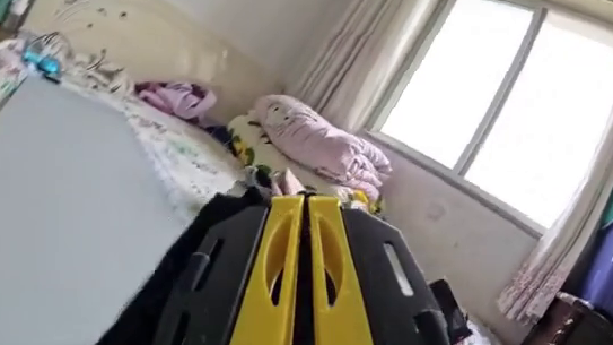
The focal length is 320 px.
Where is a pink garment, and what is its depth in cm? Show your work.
Position in the image: (305, 136)
Endpoints: (307, 167), (331, 125)
Span in the image = √((331 - 307)² + (167 - 125)²) = 48 px
True span ≈ 26.4 cm
Distance from the camera = focal length × true span / span in the image = 320 × 26.4 / 48 = 176.0 cm
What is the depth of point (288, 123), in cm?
185.2
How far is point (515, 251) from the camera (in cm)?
154.1
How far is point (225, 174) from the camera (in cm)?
139.1
